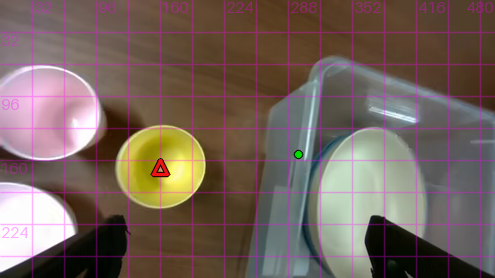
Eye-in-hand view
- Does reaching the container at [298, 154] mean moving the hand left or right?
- right
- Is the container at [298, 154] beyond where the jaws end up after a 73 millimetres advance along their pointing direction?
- yes
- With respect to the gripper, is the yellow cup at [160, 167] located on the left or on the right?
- left
